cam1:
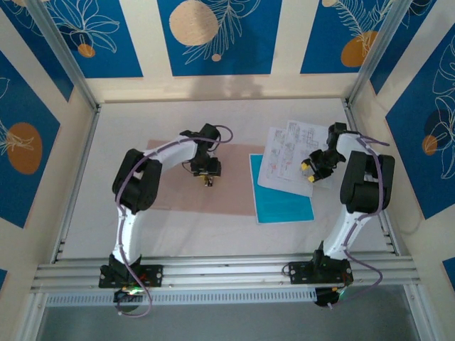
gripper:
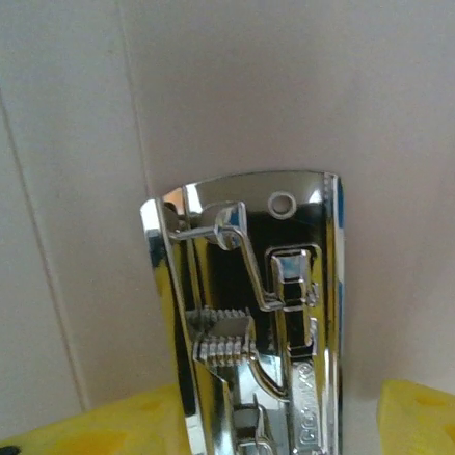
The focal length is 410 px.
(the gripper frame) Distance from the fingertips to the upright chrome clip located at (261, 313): 2.7 centimetres.
